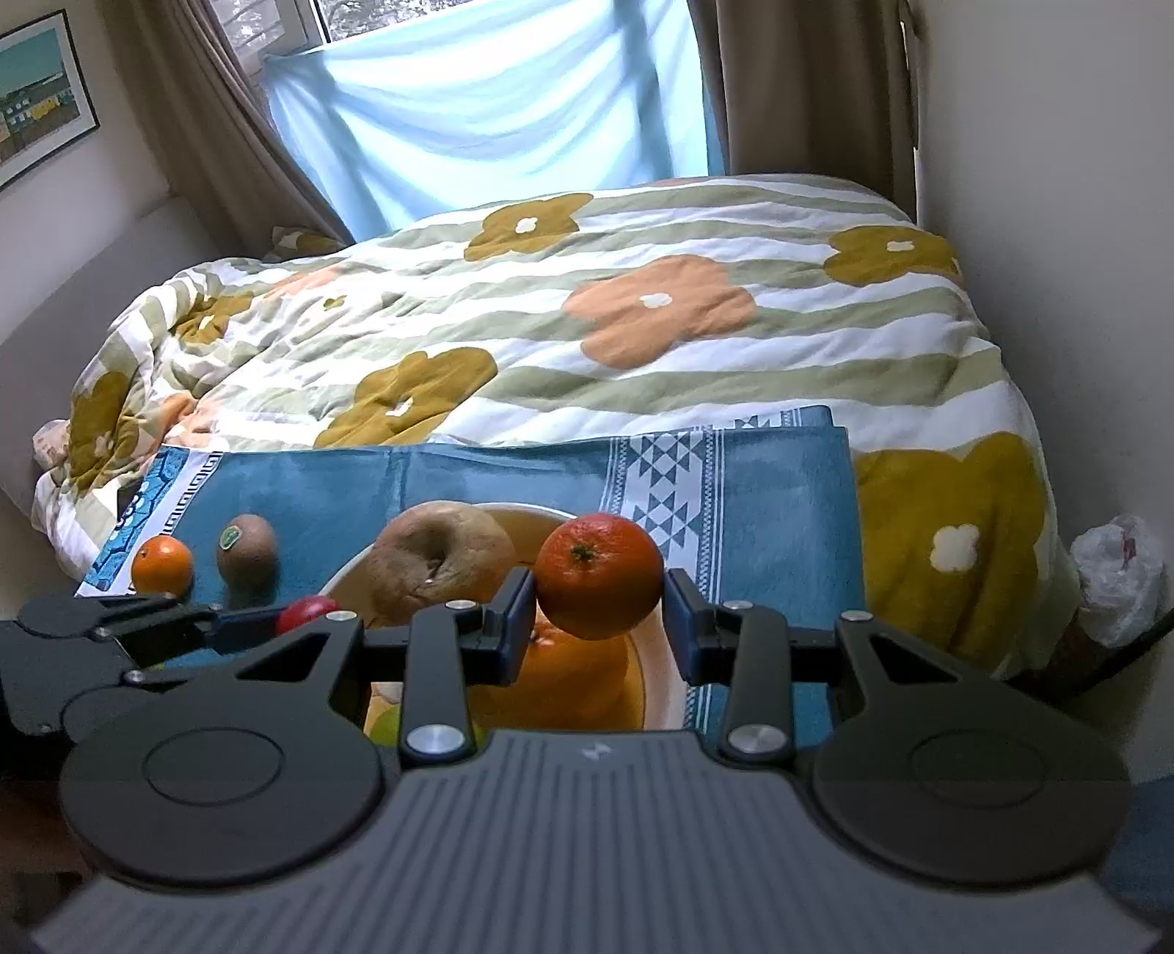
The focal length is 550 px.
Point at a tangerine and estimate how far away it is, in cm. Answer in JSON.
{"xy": [596, 571], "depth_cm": 13.1}
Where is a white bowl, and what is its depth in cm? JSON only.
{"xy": [527, 525], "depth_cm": 27.8}
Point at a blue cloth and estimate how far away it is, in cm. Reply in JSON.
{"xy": [491, 100], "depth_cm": 129.4}
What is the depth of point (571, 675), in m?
0.196
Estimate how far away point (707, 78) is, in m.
1.111
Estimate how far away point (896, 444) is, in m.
0.515
